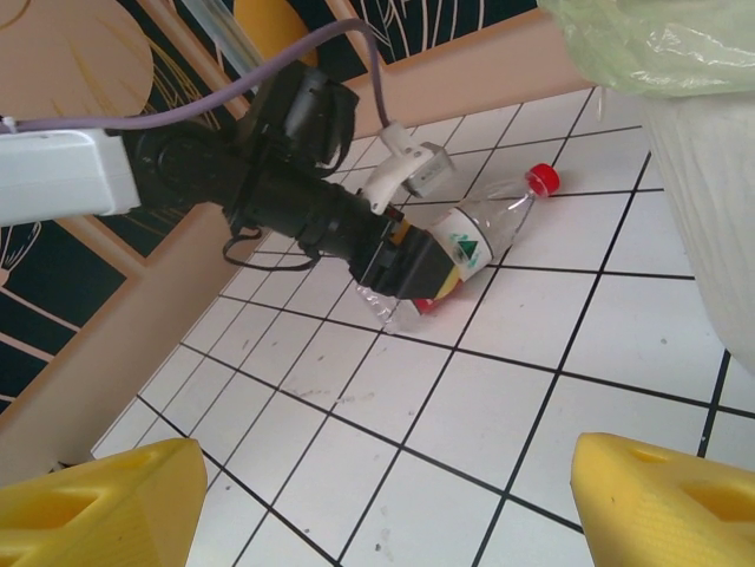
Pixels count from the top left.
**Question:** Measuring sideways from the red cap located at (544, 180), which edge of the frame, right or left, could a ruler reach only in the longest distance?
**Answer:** Left.

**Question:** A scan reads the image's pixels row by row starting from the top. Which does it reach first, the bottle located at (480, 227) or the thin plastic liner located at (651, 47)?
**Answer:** The thin plastic liner.

